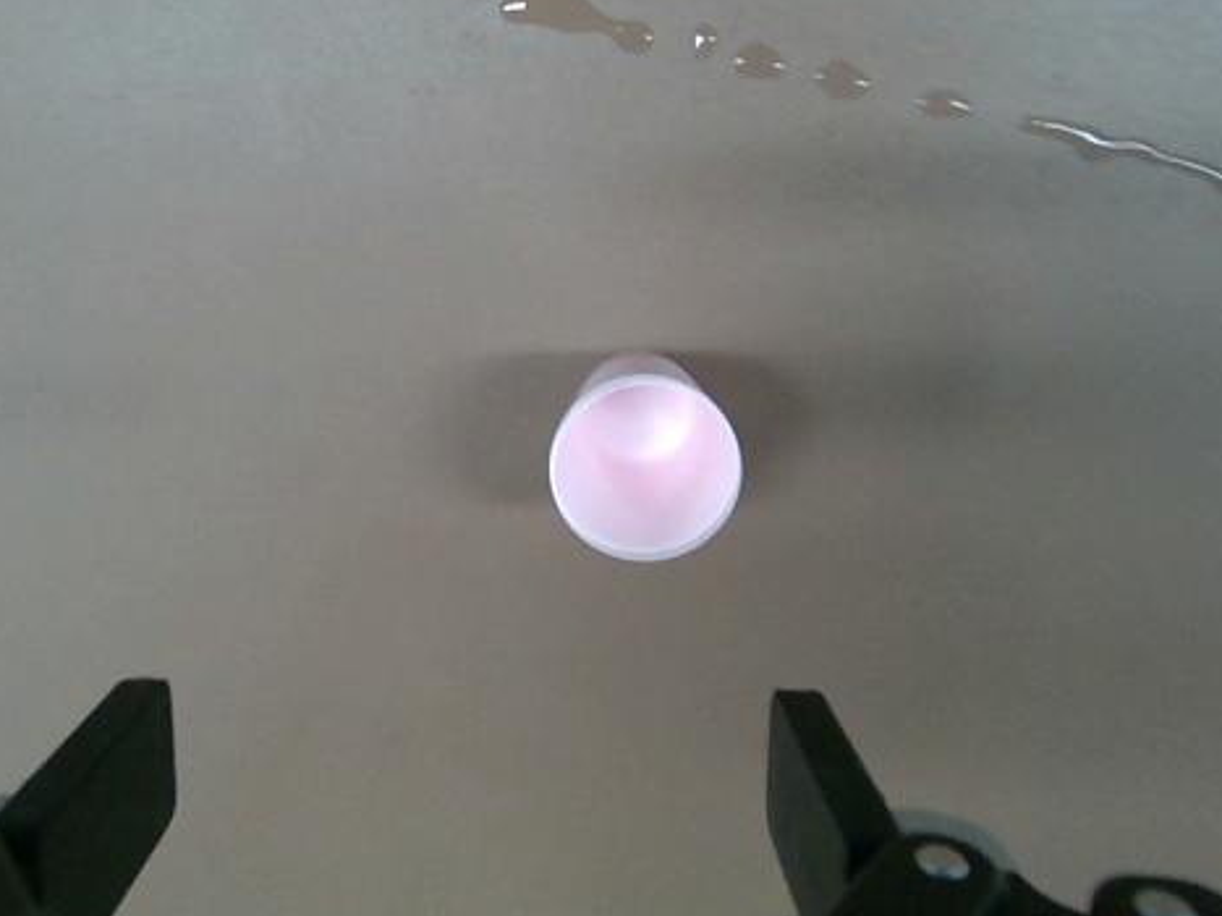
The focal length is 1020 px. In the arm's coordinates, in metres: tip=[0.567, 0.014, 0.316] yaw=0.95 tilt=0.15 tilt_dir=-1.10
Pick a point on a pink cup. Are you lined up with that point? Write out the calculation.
Pink cup: pixel (647, 461)
Where the gripper would land: (561, 344)
Error right in the image: about 0.040 m
Error up in the image: about -0.055 m
Image right, in the arm's axes = (cos(yaw), sin(yaw)) = (cos(0.95), sin(0.95)) = (0.582, 0.813)
Image up, in the arm's axes = (-sin(yaw), cos(yaw)) = (-0.813, 0.582)
Move = error right * image right + error up * image up = 0.040 * (0.582, 0.813) + (-0.055) * (-0.813, 0.582) = (0.068, 0.001) m
Goal = tip + move = (0.567, 0.014) + (0.068, 0.001) = (0.635, 0.015) m
Length of the move = sqrt(0.068^2 + 0.001^2) = 0.068 m
Lined up (within 0.02 m)? 0.068 >= 0.02, so no
